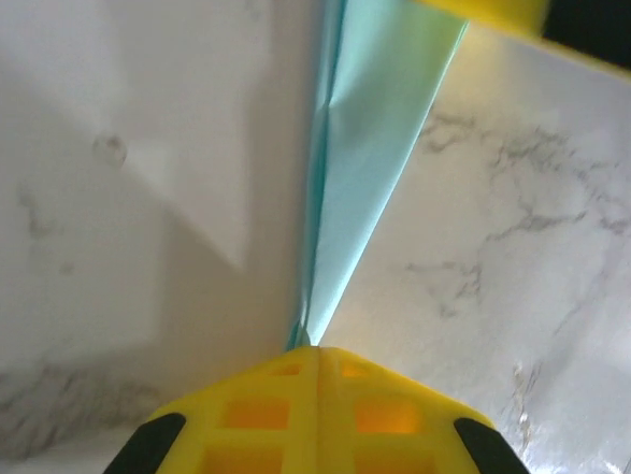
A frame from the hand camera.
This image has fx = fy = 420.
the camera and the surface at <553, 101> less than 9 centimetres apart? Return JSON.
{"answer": false}
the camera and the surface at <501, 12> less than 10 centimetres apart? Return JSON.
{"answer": true}
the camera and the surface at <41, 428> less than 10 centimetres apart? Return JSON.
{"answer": true}
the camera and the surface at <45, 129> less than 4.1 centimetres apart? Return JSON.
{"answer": false}
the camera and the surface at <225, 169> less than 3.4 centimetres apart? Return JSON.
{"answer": false}
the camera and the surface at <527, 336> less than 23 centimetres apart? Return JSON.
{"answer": true}
